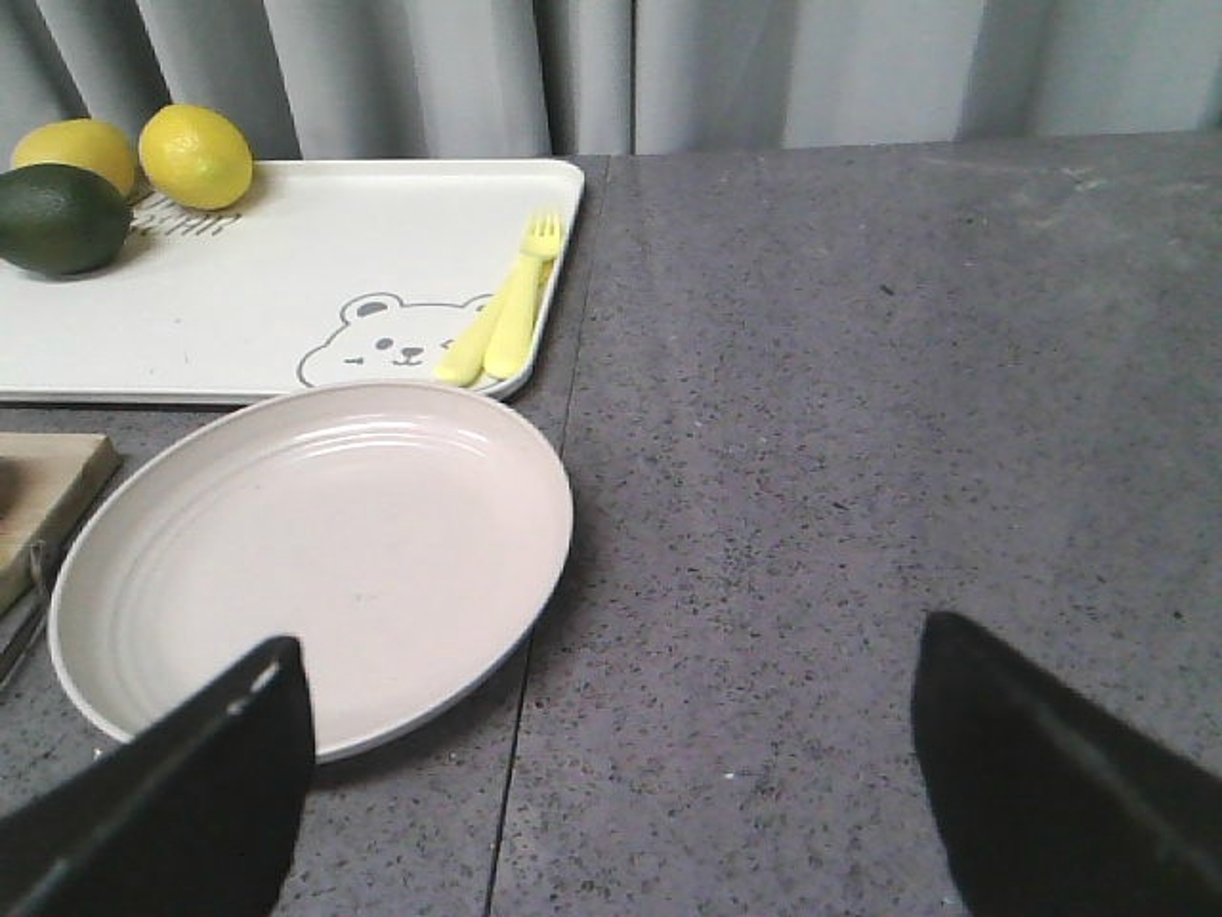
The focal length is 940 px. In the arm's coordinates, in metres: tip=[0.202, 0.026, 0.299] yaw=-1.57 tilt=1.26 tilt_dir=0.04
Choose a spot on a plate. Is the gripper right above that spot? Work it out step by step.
Plate: at (384, 524)
Where the gripper would land: below the image
Error right in the image ≈ -0.122 m
Error up in the image ≈ 0.225 m
Image right, in the arm's axes = (cos(yaw), sin(yaw)) = (cos(-1.57), sin(-1.57)) = (0.001, -1.000)
Image up, in the arm's axes = (-sin(yaw), cos(yaw)) = (1.000, 0.001)
Move = error right * image right + error up * image up = -0.122 * (0.001, -1.000) + 0.225 * (1.000, 0.001) = (0.225, 0.122) m
Goal = tip + move = (0.202, 0.026) + (0.225, 0.122) = (0.427, 0.148) m
Length of the move = sqrt(0.225^2 + 0.122^2) = 0.256 m
Lined up (within 0.02 m)? 0.256 >= 0.02, so no
